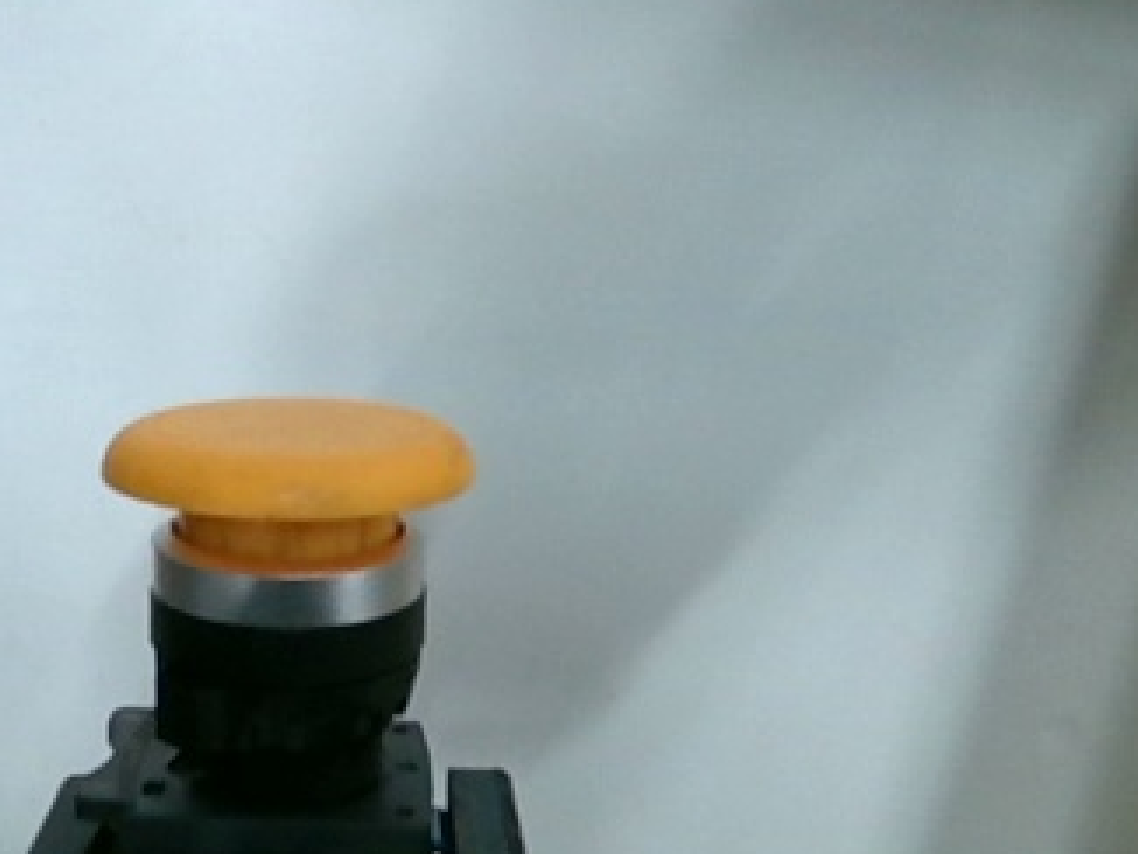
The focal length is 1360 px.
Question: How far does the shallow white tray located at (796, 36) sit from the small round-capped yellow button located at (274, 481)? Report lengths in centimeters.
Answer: 10.2 centimeters or so.

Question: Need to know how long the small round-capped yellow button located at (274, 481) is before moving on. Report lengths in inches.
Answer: 1.5 inches, roughly.

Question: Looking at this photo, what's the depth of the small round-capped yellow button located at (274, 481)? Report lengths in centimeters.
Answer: The camera is 13.5 centimeters from the small round-capped yellow button located at (274, 481).

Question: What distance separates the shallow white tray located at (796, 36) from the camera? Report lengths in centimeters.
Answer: The camera is 18.6 centimeters from the shallow white tray located at (796, 36).

